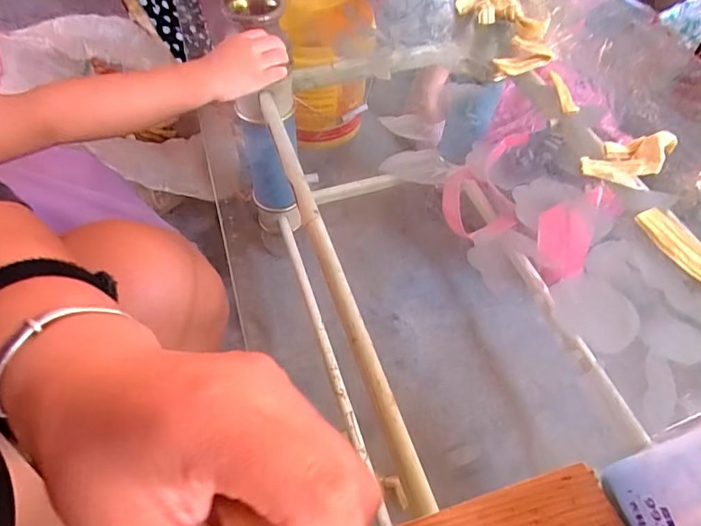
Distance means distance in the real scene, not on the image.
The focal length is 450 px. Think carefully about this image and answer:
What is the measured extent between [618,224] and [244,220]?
2.305 feet

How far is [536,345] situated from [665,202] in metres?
0.442

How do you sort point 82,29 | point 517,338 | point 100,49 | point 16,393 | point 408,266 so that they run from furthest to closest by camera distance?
point 408,266, point 517,338, point 82,29, point 100,49, point 16,393

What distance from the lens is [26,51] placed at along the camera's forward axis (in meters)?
0.595

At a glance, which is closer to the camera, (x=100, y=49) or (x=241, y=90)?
(x=241, y=90)

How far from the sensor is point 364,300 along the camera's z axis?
80.1 centimetres

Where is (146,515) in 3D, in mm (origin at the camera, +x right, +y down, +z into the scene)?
(-58, 72, 128)

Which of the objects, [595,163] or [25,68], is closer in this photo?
[595,163]

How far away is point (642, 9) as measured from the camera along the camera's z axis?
1258mm

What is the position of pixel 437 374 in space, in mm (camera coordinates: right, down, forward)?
(141, 181, 724)

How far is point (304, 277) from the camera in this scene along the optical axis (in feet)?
2.324

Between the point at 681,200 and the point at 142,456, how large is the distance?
390 millimetres

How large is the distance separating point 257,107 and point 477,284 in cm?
48.7

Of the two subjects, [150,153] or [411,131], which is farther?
[150,153]

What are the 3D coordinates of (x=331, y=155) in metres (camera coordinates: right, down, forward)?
(-0.042, -0.245, 1.016)

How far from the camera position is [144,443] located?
12.5cm

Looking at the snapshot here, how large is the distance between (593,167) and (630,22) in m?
1.269

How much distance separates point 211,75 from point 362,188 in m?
0.439

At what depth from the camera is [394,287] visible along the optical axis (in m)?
0.808

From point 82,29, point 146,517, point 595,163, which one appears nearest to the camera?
point 146,517

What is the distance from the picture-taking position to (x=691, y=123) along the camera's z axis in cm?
39.5

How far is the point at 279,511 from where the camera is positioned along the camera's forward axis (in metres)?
0.112

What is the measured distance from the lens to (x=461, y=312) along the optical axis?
795 mm
